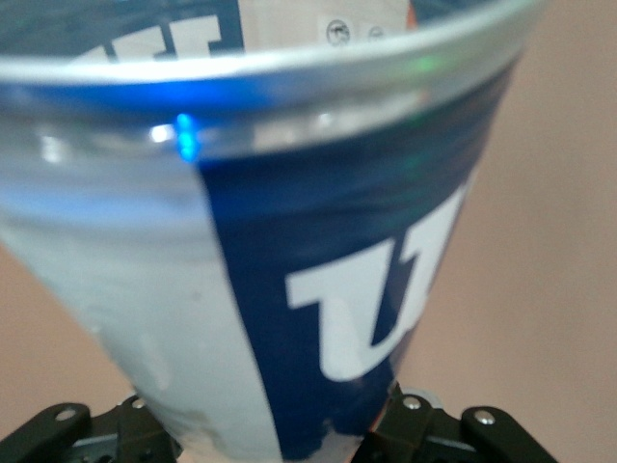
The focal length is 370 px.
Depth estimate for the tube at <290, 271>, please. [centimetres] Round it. I'd say 9 centimetres.
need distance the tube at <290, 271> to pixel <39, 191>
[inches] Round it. They're about 3 inches apart.
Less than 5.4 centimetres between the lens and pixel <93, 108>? Nope.
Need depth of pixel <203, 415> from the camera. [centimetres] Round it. Estimated at 9 centimetres.
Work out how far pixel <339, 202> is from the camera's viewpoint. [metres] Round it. 0.12 metres from the camera.
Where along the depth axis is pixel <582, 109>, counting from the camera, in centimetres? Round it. Somewhere near 26 centimetres.
